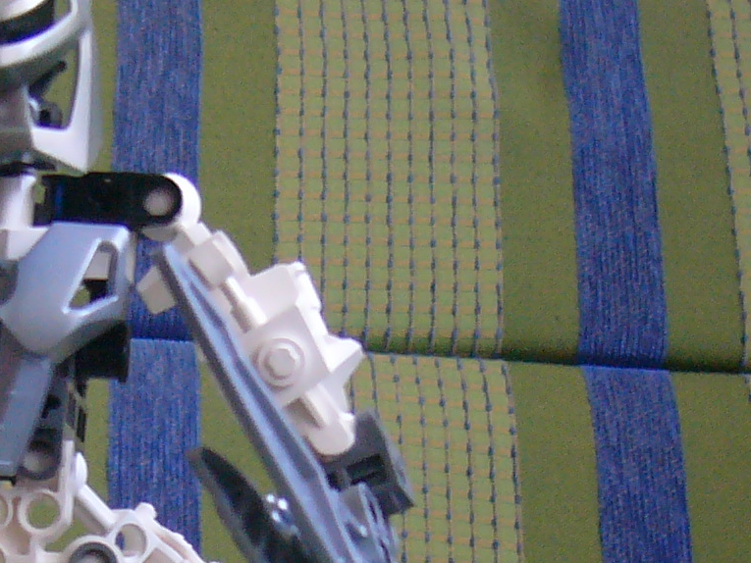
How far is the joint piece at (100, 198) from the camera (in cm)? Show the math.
Edges: (44, 197), (182, 203)
Real size: about 2.1 cm
Apparent size = sqrt((182 - 44)^2 + (203 - 197)^2) = 138 px
Focal length: about 2610 px
Depth = focal length * real size / apparent size = 2610 * 2.1 / 138 = 39.7 cm
